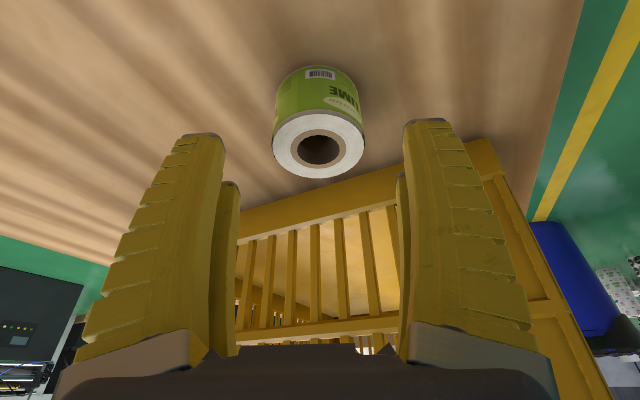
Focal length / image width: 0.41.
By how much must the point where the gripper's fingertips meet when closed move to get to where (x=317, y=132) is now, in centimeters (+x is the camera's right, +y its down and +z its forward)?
(0.2, -2.0, 0.9)

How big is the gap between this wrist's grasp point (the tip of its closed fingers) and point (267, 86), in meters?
0.074

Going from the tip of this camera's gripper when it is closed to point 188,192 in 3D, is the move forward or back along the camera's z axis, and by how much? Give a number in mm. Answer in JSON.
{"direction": "back", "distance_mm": 46}

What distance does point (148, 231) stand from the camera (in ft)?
0.278

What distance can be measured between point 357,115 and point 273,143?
5.2cm

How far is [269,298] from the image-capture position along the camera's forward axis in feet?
0.781

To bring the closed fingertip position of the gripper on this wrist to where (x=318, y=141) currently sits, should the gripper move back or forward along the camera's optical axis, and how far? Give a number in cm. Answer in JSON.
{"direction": "forward", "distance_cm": 4.4}

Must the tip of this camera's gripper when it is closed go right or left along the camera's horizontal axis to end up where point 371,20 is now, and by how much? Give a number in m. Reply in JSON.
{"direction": "right", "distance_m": 0.031}

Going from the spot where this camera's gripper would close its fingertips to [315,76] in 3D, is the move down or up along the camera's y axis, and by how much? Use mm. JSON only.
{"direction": "up", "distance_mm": 55}

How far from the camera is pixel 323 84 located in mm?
157

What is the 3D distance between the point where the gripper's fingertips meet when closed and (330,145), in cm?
4.3

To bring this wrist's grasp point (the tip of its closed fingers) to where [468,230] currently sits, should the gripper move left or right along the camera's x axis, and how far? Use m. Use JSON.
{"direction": "right", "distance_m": 0.044}

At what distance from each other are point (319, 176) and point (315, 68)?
0.220 ft

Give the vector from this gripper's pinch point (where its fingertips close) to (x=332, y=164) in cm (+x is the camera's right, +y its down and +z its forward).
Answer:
(1.1, -0.5, 3.2)

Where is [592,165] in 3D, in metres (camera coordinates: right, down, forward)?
(1.372, -0.174, 1.392)

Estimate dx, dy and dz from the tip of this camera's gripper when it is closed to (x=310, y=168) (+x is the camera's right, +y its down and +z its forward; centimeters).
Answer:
(-0.3, -0.3, 3.6)

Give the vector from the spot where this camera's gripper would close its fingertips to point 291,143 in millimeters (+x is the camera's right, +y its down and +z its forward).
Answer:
(-14, -16, 16)

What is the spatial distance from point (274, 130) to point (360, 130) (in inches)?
1.94

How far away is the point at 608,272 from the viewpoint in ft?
8.869

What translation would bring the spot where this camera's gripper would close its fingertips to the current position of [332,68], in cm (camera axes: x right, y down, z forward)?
(1.1, -6.3, 2.3)
